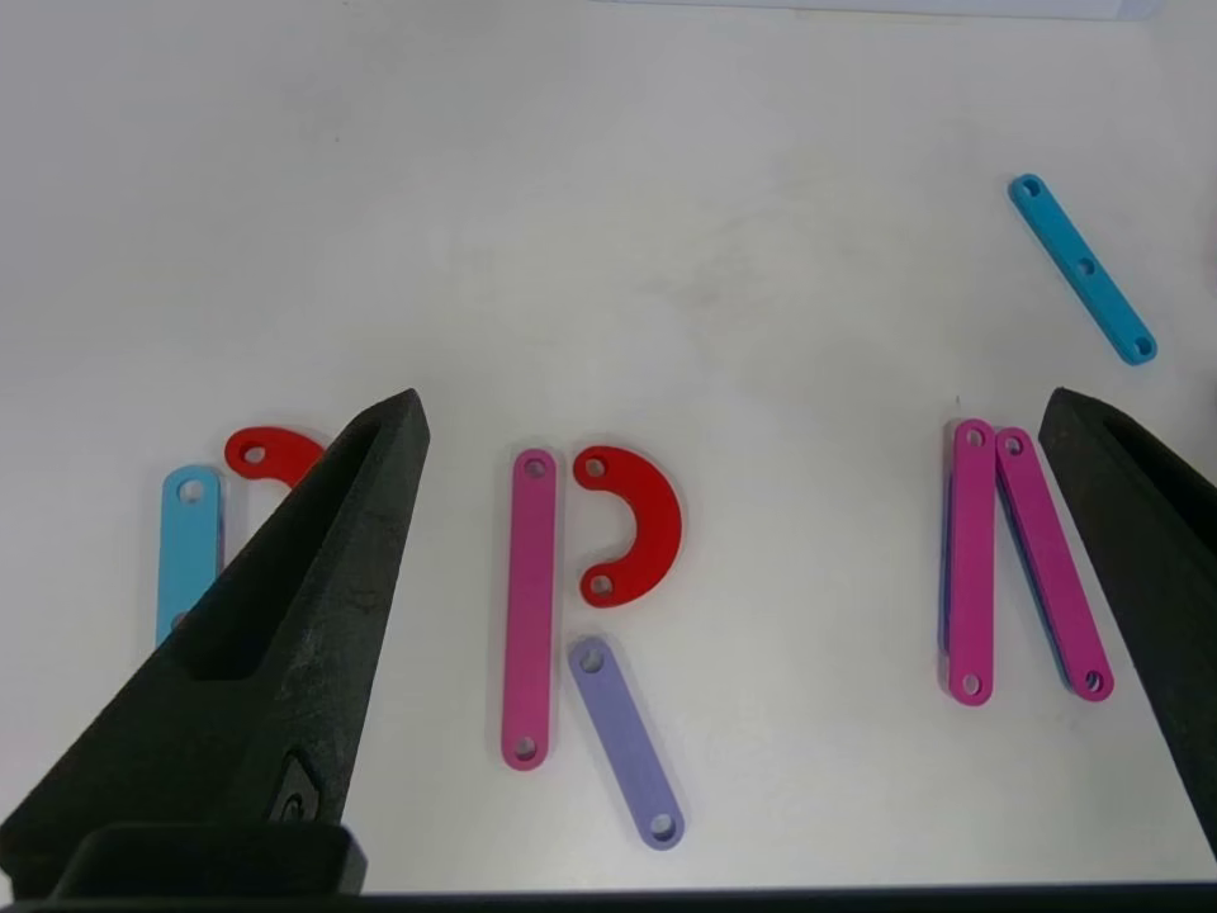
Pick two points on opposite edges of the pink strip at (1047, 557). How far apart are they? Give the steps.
True span ≈ 12.8 cm
Opposite edges: (1004, 430), (1097, 700)
Span in the image = √((1097 - 1004)² + (700 - 430)²) = 286 px
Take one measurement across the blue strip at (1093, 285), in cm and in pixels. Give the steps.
True span ≈ 11.9 cm
Opposite edges: (1017, 177), (1146, 360)
Span in the image = √((1146 - 1017)² + (360 - 177)²) = 224 px
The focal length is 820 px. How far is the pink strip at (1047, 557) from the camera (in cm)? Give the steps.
Depth = focal length · true span / span in the image = 820 · 12.8 / 286 = 36.7 cm
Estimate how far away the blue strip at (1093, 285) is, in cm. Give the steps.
Depth = focal length · true span / span in the image = 820 · 11.9 / 224 = 43.6 cm
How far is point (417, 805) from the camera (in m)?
0.313
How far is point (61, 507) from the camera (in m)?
0.316
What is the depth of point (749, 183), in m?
0.412
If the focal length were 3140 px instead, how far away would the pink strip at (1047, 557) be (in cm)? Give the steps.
Depth = focal length · true span / span in the image = 3140 · 12.8 / 286 = 140.5 cm
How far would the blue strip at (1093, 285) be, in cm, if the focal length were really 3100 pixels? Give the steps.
Depth = focal length · true span / span in the image = 3100 · 11.9 / 224 = 164.7 cm
